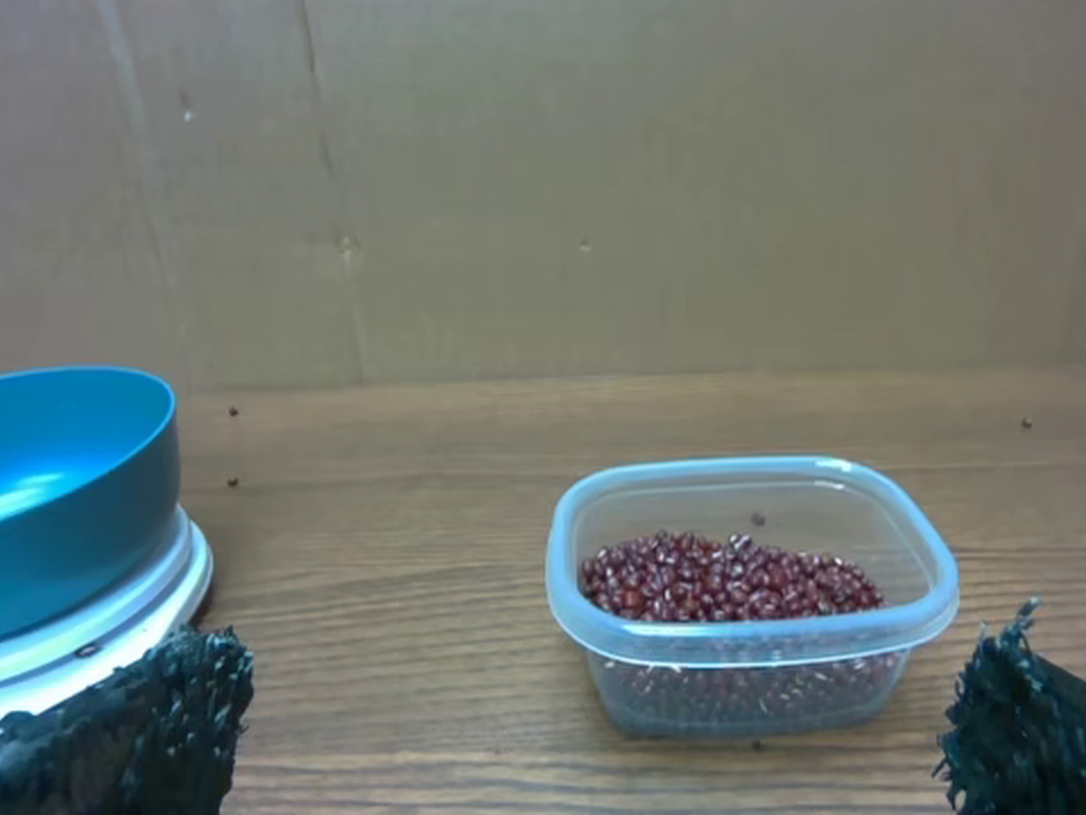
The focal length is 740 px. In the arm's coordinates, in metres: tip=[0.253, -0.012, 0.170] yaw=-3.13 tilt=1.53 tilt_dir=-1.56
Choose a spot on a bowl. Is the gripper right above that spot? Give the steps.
Bowl: pixel (35, 451)
Where the gripper would land: below the picture
Gap right in the picture: about -0.313 m
Gap up in the picture: about 0.270 m
Picture right, in the arm's axes = (cos(yaw), sin(yaw)) = (cos(-3.13), sin(-3.13)) = (-1.000, -0.012)
Picture up, in the arm's axes = (-sin(yaw), cos(yaw)) = (0.012, -1.000)
Move = gap right * picture right + gap up * picture up = -0.313 * (-1.000, -0.012) + 0.270 * (0.012, -1.000) = (0.316, -0.266) m
New position = tip + move = (0.253, -0.012) + (0.316, -0.266) = (0.569, -0.278) m
Length of the move = sqrt(0.316^2 + (-0.266)^2) = 0.413 m
Lined up (within 0.02 m)? 0.413 >= 0.02, so no
